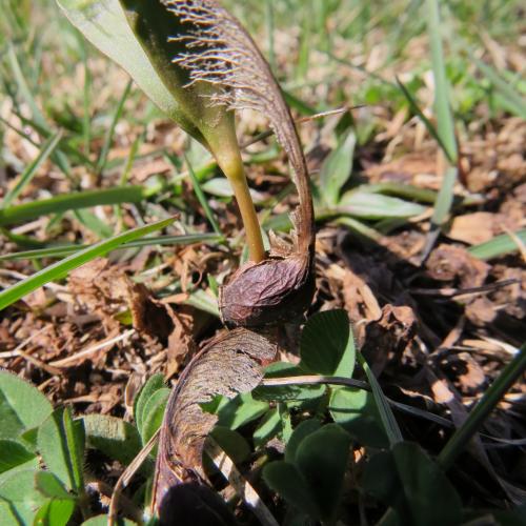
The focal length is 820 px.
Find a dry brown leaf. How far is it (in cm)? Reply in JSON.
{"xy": [198, 388], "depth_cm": 9.9}
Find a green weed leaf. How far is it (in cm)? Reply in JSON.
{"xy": [325, 465], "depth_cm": 8.9}
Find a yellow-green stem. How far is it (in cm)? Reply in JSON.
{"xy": [241, 194], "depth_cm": 9.9}
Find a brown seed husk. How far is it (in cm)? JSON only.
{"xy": [267, 292], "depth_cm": 9.8}
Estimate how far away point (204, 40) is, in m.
0.089
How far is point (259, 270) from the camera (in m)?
0.100
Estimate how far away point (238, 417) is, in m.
0.104
